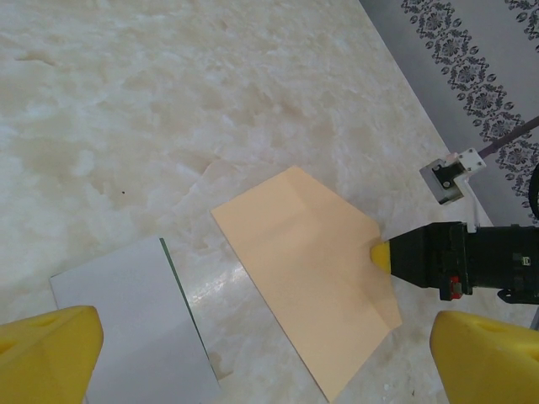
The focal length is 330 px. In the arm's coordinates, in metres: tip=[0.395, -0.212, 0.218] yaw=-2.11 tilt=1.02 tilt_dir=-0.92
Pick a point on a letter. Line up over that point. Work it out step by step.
Letter: pixel (127, 323)
Where the gripper would land: (128, 350)
Offset right in the picture ≈ -0.003 m
Offset up in the picture ≈ 0.019 m
Picture right, in the arm's axes = (cos(yaw), sin(yaw)) = (cos(-2.11), sin(-2.11)) = (-0.513, -0.858)
Picture up, in the arm's axes = (-sin(yaw), cos(yaw)) = (0.858, -0.513)
Move = offset right × picture right + offset up × picture up = -0.003 × (-0.513, -0.858) + 0.019 × (0.858, -0.513) = (0.018, -0.007) m
Target = tip + move = (0.395, -0.212) + (0.018, -0.007) = (0.413, -0.219) m
Length of the move = √(0.018² + (-0.007)²) = 0.019 m
Lined up before the move (within 0.02 m)? 0.019 < 0.02, so yes
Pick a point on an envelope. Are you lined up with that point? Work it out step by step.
Envelope: pixel (303, 262)
Where the gripper would land: (128, 350)
Offset right in the picture ≈ 0.166 m
Offset up in the picture ≈ 0.093 m
Picture right, in the arm's axes = (cos(yaw), sin(yaw)) = (cos(-2.11), sin(-2.11)) = (-0.513, -0.858)
Picture up, in the arm's axes = (-sin(yaw), cos(yaw)) = (0.858, -0.513)
Move = offset right × picture right + offset up × picture up = 0.166 × (-0.513, -0.858) + 0.093 × (0.858, -0.513) = (-0.005, -0.190) m
Target = tip + move = (0.395, -0.212) + (-0.005, -0.190) = (0.390, -0.402) m
Length of the move = √((-0.005)² + (-0.190)²) = 0.190 m
Lined up (within 0.02 m)? 0.190 ≥ 0.02, so no
